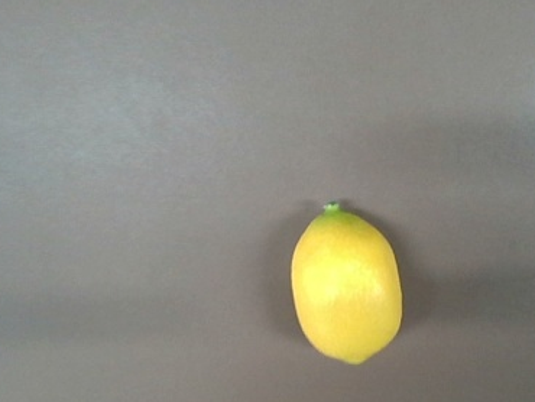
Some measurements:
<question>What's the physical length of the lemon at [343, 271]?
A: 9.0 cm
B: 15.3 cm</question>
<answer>A</answer>
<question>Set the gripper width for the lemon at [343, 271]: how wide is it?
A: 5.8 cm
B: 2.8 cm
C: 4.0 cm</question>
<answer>A</answer>
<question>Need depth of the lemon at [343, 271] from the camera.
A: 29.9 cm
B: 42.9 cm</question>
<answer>A</answer>
